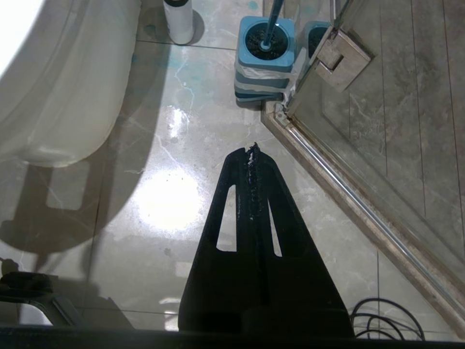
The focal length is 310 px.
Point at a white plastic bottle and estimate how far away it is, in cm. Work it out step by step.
Location: (178, 20)
Edge pixels: (167, 22), (192, 21)
Apparent span = sqrt((192 - 167)^2 + (22 - 21)^2) = 25 px
Actual span: about 5.5 cm
Depth = focal length * actual span / apparent span = 310 * 5.5 / 25 = 68.2 cm
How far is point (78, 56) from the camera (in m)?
0.37
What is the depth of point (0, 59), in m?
0.25
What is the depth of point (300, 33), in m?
0.51
